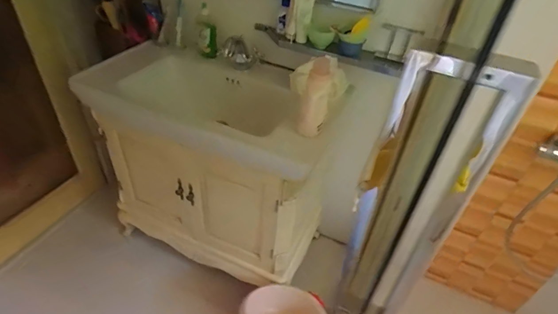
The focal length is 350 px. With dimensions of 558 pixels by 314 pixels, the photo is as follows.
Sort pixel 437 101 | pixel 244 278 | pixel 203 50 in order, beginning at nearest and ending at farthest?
pixel 437 101 < pixel 203 50 < pixel 244 278

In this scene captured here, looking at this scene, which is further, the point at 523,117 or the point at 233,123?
the point at 233,123

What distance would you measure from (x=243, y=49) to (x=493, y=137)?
1048mm

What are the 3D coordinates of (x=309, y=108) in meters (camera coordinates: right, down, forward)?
(0.085, -0.136, 0.973)

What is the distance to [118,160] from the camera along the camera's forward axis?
1449mm

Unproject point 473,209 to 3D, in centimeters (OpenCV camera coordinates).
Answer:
(74.8, 20.2, 133.6)

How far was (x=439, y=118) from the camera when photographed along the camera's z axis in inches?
14.75

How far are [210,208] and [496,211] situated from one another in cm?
108.8

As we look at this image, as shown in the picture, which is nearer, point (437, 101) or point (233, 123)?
point (437, 101)

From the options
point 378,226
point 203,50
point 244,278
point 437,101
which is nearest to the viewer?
point 437,101

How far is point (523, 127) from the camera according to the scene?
107.1 centimetres

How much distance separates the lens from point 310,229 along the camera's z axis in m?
1.523

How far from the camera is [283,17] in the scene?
3.793ft

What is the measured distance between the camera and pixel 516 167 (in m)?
1.160

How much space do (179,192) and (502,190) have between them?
117.0 centimetres

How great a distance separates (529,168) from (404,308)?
2.529 feet

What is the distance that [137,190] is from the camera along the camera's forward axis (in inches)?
59.44

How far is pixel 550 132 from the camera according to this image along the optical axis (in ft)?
3.477

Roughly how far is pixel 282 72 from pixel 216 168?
0.430 metres

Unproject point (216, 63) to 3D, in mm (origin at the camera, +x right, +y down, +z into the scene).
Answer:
(-234, -350, 1298)

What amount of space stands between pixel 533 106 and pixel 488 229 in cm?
53.6

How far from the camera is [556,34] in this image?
0.910 metres

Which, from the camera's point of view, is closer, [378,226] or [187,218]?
[378,226]
